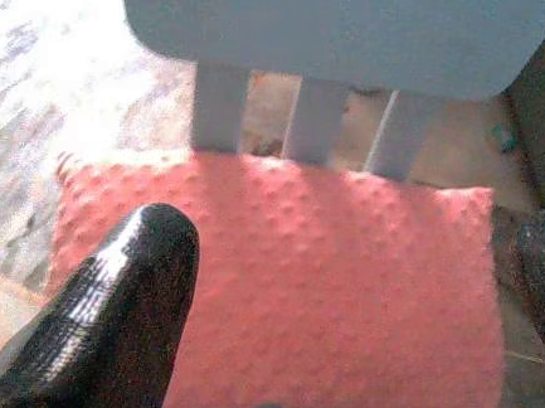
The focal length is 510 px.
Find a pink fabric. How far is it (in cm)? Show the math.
Location: (346, 299)
Endpoints: (272, 403), (283, 160)
Span in the image = sqrt((283 - 272)**2 + (403 - 160)**2) = 243 px
Physical span ~ 21.5 cm
Depth = focal length * physical span / span in the image = 510 * 21.5 / 243 = 45.1 cm
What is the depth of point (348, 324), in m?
0.423
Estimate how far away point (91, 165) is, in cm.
46.8
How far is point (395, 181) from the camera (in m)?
0.522
